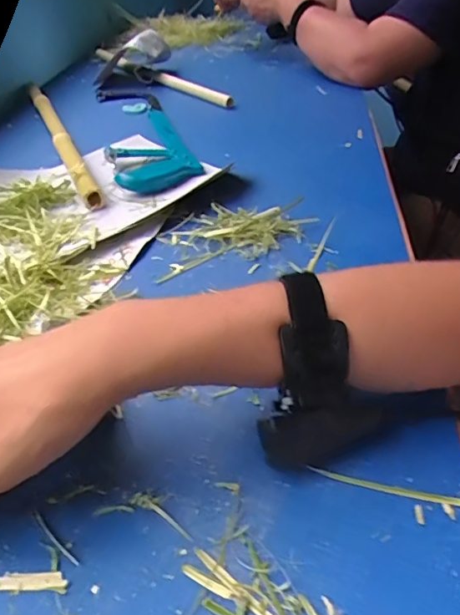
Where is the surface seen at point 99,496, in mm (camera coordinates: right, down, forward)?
(-75, 109, 290)

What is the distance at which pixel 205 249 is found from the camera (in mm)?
480

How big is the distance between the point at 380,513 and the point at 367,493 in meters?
0.01

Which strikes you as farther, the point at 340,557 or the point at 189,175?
the point at 189,175

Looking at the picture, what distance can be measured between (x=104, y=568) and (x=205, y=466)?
0.252 feet

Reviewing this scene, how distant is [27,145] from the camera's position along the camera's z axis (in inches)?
28.62

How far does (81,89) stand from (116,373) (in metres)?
0.81

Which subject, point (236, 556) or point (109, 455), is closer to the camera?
point (236, 556)

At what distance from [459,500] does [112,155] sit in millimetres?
526

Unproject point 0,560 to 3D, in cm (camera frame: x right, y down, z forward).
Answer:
(-12.0, 13.3, 26.5)

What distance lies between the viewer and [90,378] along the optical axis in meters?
0.25

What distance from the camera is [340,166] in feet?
2.09

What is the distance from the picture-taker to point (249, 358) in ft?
0.88

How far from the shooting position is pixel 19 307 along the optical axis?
1.318ft

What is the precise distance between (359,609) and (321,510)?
0.05 meters

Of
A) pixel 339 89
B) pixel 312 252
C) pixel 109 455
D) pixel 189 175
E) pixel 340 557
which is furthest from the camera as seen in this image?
pixel 339 89

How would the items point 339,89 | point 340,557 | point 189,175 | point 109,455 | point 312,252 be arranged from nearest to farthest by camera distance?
1. point 340,557
2. point 109,455
3. point 312,252
4. point 189,175
5. point 339,89

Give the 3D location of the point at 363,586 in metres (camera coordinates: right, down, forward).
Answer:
(0.066, 0.138, 0.249)

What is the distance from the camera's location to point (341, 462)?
29.6 centimetres

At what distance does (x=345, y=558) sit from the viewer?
26.0cm

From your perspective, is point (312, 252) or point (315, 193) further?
point (315, 193)

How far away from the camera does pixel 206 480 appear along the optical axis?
0.30 metres
